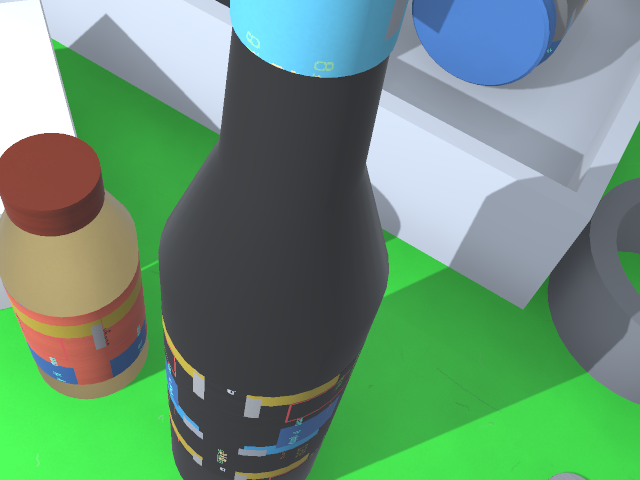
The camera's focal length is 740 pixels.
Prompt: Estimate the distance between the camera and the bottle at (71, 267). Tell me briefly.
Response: 232 millimetres.

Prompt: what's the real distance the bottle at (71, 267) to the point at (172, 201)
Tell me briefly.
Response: Straight line: 138 millimetres.

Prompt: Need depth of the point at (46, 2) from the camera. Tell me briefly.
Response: I'd estimate 398 millimetres.

